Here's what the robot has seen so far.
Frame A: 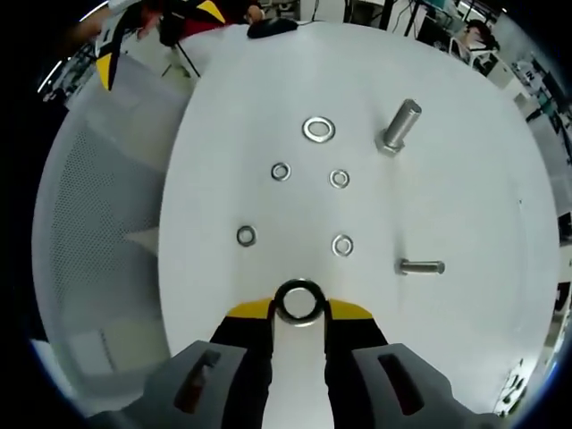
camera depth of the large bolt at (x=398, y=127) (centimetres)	14.1
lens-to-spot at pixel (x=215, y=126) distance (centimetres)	19.7
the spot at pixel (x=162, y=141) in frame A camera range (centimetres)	20.6
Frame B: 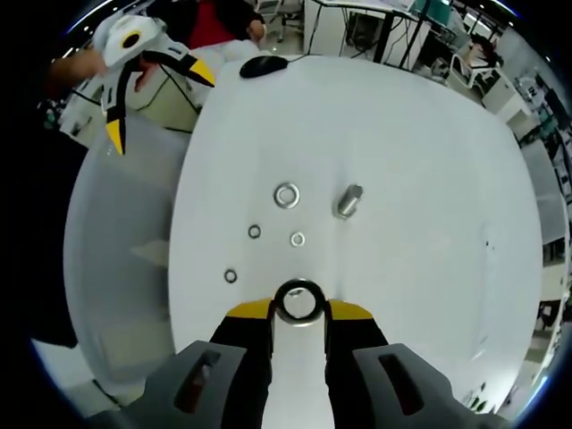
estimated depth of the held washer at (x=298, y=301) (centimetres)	22.6
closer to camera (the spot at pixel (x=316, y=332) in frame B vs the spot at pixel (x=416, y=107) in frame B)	spot at pixel (x=316, y=332) in frame B
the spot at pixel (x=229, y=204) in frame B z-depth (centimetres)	26.1
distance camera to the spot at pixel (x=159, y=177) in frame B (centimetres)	26.9
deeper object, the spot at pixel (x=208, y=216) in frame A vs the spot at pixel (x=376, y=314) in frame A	spot at pixel (x=208, y=216) in frame A
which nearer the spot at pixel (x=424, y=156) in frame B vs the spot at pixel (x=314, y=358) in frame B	spot at pixel (x=314, y=358) in frame B
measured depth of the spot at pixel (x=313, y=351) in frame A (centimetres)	14.1
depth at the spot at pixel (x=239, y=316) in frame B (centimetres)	8.1
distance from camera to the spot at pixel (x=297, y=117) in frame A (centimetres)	19.1
